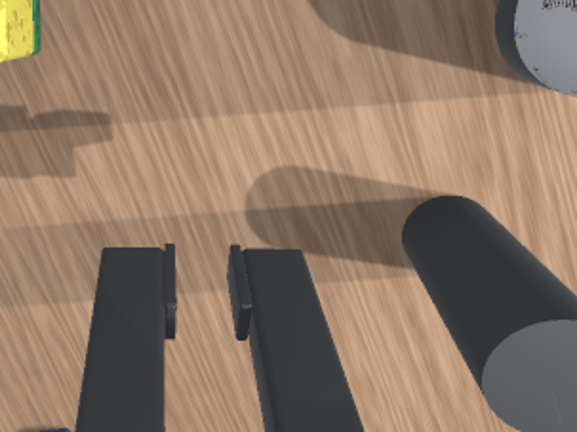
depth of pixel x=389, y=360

0.236 m

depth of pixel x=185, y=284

0.222 m

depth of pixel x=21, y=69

0.185 m

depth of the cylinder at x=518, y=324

0.138 m

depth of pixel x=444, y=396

0.243 m

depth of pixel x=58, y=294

0.222 m

